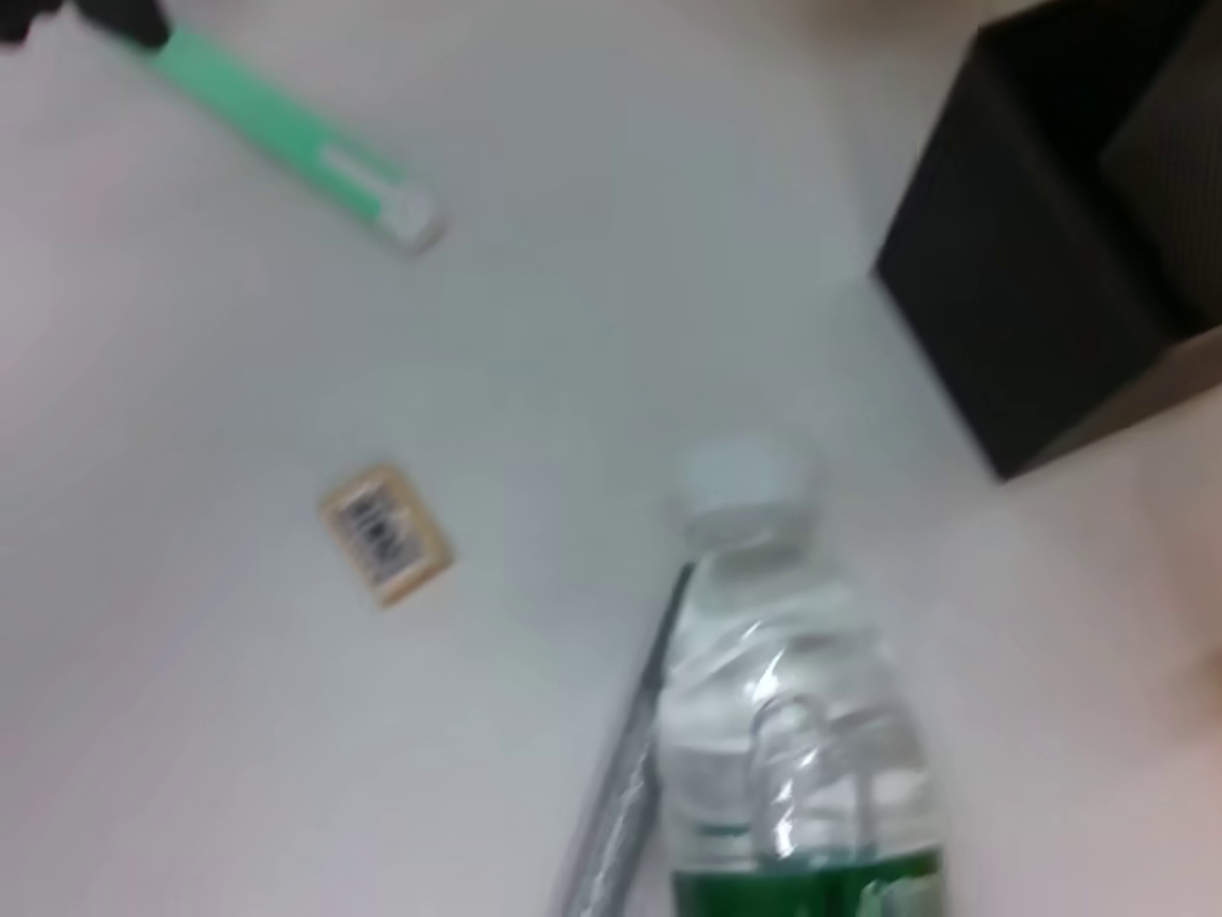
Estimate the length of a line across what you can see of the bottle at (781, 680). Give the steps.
Actual size ≈ 5.9 cm
Opposite edges: (664, 688), (892, 673)
Apparent size = sqrt((892 - 664)^2 + (688 - 673)^2) = 228 px
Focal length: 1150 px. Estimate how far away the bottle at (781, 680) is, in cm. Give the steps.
Distance from the camera = focal length * actual size / apparent size = 1150 * 5.9 / 228 = 29.8 cm
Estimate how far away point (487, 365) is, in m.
0.324
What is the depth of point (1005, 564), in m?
0.304
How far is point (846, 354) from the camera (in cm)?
32.2
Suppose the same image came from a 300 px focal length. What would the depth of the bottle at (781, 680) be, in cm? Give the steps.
Distance from the camera = focal length * actual size / apparent size = 300 * 5.9 / 228 = 7.8 cm
